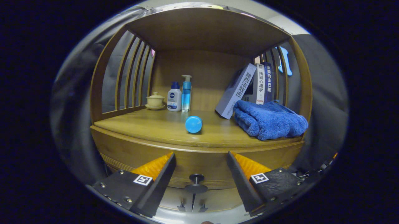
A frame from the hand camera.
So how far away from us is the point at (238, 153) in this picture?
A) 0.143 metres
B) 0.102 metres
A)
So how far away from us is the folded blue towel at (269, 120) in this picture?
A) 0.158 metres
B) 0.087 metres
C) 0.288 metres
A)
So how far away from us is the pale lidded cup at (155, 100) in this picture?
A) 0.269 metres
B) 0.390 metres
B)
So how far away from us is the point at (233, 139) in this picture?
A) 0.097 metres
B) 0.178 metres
B)
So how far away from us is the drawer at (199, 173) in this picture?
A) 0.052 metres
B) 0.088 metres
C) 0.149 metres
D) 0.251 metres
C)
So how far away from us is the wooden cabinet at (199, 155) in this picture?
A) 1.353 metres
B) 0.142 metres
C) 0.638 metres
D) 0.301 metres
B)
